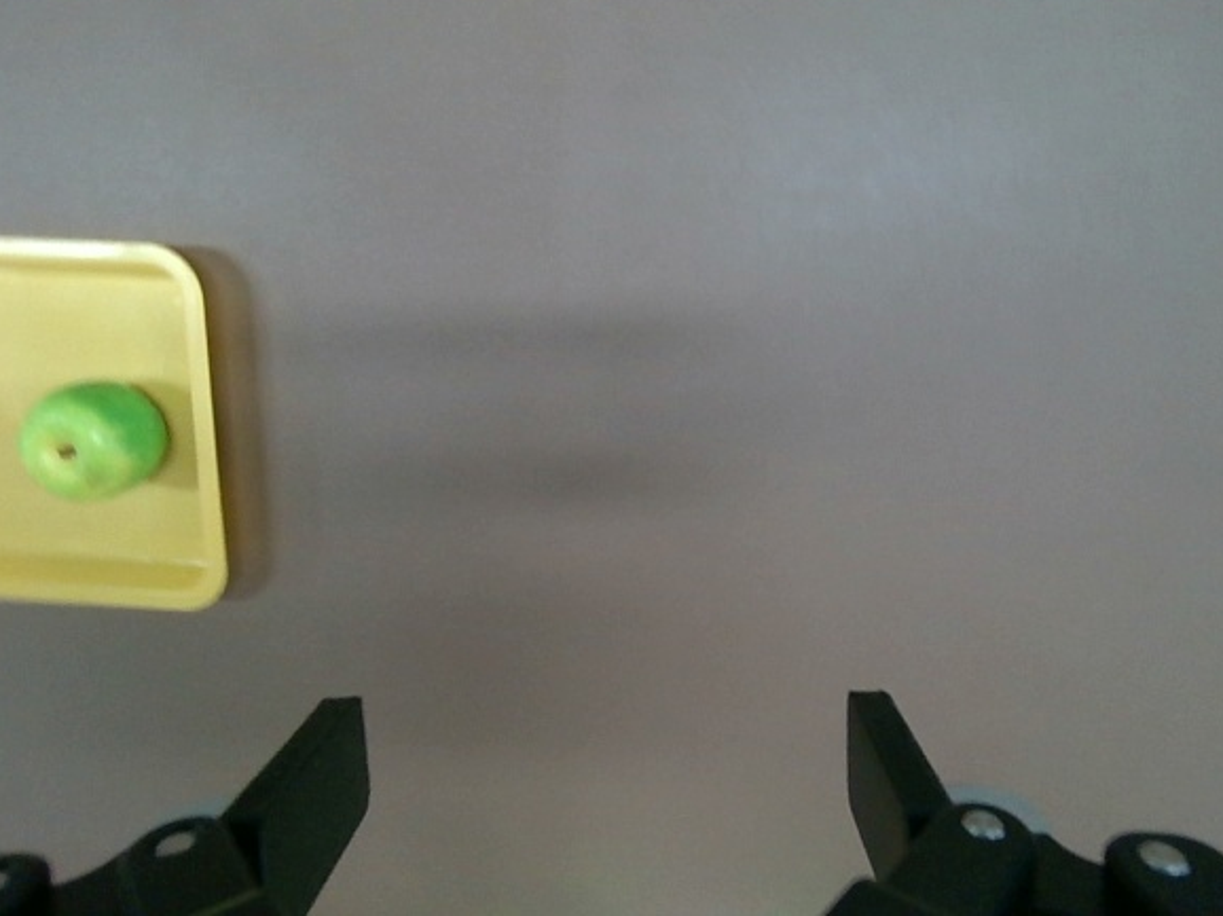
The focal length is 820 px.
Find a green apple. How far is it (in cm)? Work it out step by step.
Location: (94, 438)
Edge pixels: (94, 383), (94, 498)
Size in the image = 498 - 383 = 115 px
Actual size ≈ 7.7 cm
Distance from the camera = focal length · actual size / size in the image = 820 · 7.7 / 115 = 54.9 cm
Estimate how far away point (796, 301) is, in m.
0.536
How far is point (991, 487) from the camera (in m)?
0.551
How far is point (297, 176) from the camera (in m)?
0.549
